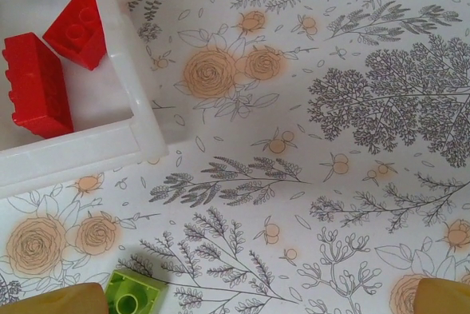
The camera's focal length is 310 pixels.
Q1. Where should a robot be, left or right of the white tray at pixel (117, 134), to push it away from the side edge of the picture it's nearest?
A1. left

Q2. To tow the white tray at pixel (117, 134) closer to the centre of the photo, which side of it should the rope be tied to, right or left?
A2. right

Q3. If the robot shifts sideways to the camera's left, does it go toward or away from the small red plastic brick at pixel (37, 94)?
A3. toward

